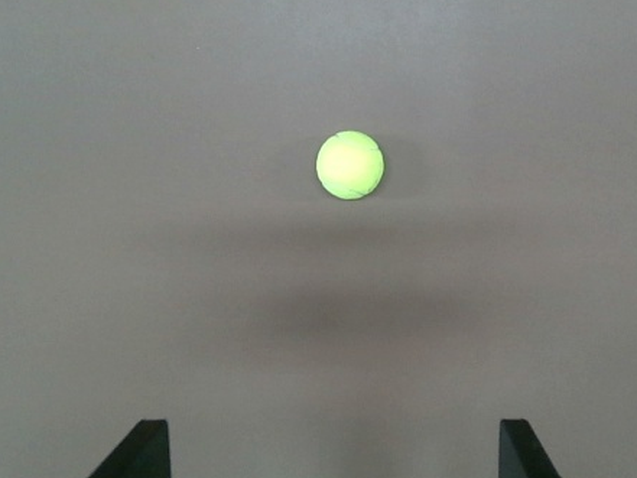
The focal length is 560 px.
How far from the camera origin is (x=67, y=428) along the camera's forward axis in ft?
2.238

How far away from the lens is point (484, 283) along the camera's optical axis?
592 millimetres

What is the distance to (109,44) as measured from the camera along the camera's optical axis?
56.7 centimetres

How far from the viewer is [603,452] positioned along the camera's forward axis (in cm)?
62.5

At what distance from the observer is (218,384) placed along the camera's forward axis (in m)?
0.650

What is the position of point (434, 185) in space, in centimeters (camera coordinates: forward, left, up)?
(57.2, -12.0, 5.6)

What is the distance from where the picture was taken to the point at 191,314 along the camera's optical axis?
24.86 inches

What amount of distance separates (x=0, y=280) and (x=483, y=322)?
1.733 ft

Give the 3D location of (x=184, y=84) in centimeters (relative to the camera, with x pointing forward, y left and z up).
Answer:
(57.0, 13.4, 15.6)

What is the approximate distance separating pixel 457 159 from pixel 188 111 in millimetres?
278

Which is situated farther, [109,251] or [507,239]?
[109,251]

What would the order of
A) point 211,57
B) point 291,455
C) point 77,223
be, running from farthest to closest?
point 291,455 → point 77,223 → point 211,57

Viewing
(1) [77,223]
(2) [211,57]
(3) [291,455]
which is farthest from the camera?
(3) [291,455]

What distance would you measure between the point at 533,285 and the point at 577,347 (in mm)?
89

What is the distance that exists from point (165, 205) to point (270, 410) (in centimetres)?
25.8

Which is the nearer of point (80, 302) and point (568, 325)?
point (568, 325)

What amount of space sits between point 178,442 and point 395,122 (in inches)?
17.40

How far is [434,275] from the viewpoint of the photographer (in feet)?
1.952

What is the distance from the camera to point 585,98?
21.00 inches

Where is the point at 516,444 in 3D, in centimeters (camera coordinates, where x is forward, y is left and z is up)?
(13.1, -4.7, -4.9)

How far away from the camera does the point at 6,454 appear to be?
0.699 m

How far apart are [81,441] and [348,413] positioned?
31.4 centimetres

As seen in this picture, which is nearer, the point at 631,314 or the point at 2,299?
the point at 631,314
